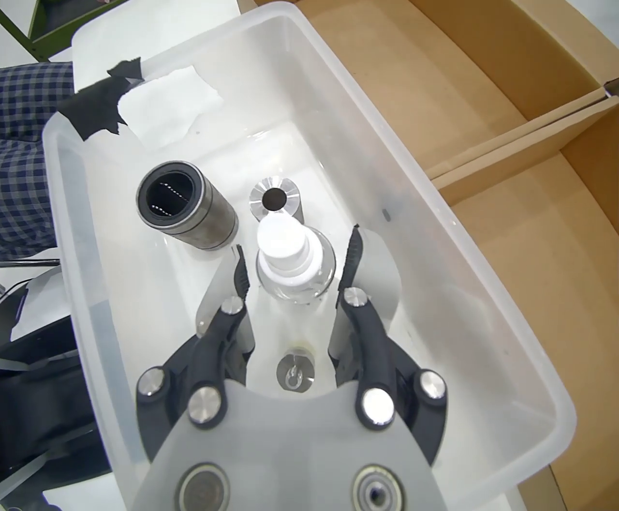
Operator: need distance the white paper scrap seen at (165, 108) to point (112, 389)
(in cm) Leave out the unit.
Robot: 19.1
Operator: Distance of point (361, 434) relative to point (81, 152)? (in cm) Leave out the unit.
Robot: 24.3
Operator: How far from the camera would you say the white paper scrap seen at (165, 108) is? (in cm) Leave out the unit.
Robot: 17.5
